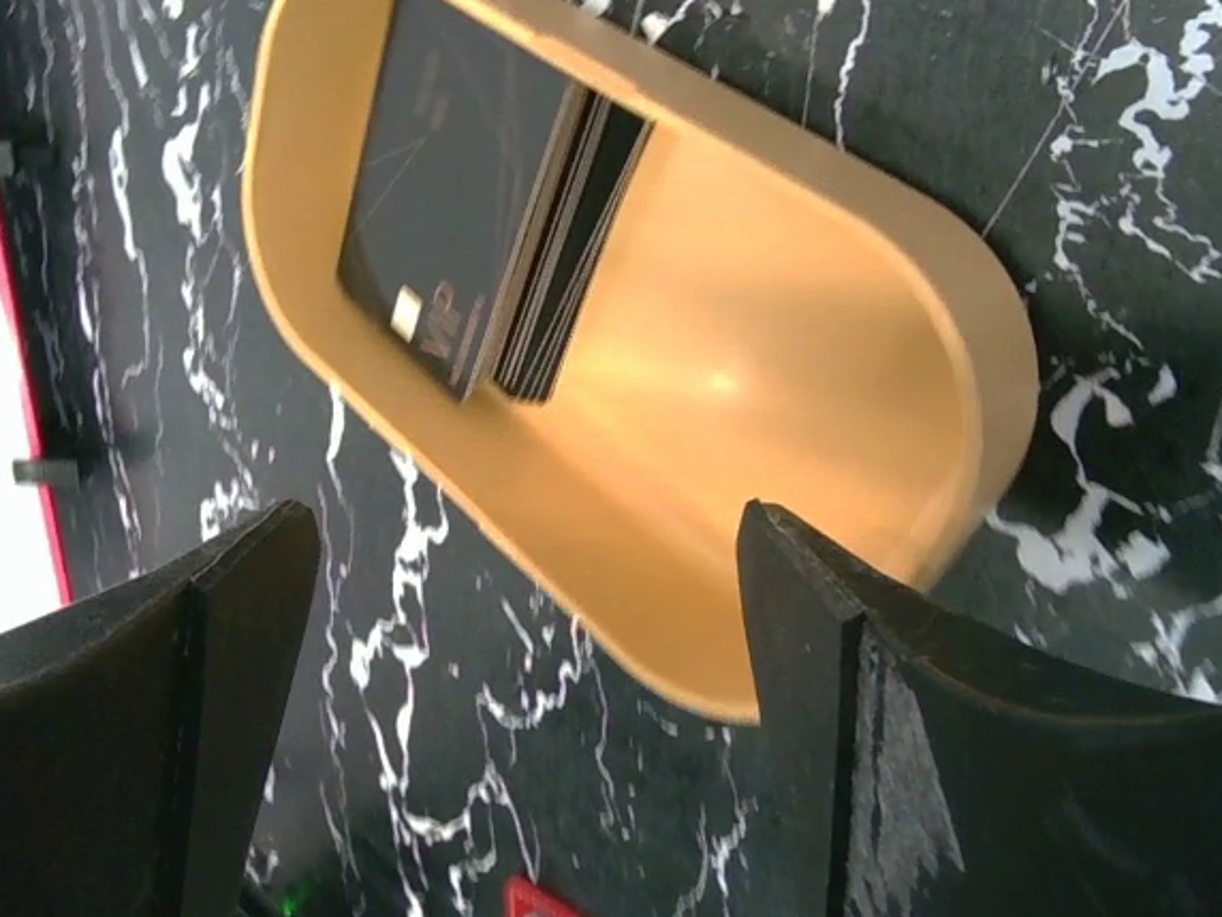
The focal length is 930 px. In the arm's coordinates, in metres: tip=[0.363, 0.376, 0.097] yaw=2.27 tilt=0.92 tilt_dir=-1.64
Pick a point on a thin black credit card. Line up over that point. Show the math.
Thin black credit card: pixel (477, 105)
Going straight down, the gripper lands at: (761, 424)
Error right in the picture ≈ -0.060 m
Error up in the picture ≈ 0.066 m
Picture right, in the arm's axes = (cos(yaw), sin(yaw)) = (cos(2.27), sin(2.27)) = (-0.644, 0.765)
Picture up, in the arm's axes = (-sin(yaw), cos(yaw)) = (-0.765, -0.644)
Move = error right × picture right + error up × picture up = -0.060 × (-0.644, 0.765) + 0.066 × (-0.765, -0.644) = (-0.012, -0.088) m
Goal = tip + move = (0.363, 0.376) + (-0.012, -0.088) = (0.351, 0.288) m
Distance to move = √((-0.012)² + (-0.088)²) = 0.089 m
Lined up already (within 0.02 m)? 0.089 ≥ 0.02, so no
